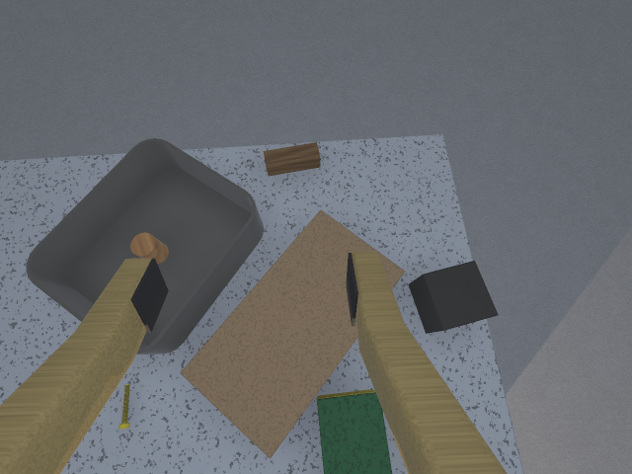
1. What depth would a depth sensor at the camera report for the bin located at x=162, y=209, in millimeters? Tell me briefly.
I'd say 421 mm.
2. I want the one farther from the camera, pixel x=124, y=192 or the sponge located at x=353, y=434. Tell me briefly.
Pixel x=124, y=192 sits farther back.
3. How far off is the bolt located at x=125, y=409 from whoever took this picture, in millimeters? Tell me briefly.
344 mm, roughly.
4. Which would the camera see as farther away: the block located at x=451, y=297 or pixel x=546, y=184? Tell me briefly.
Pixel x=546, y=184 lies farther out.
5. What depth would a depth sensor at the camera report for pixel x=567, y=26, in millimeters? Tell me briefly.
Depth: 1566 mm.
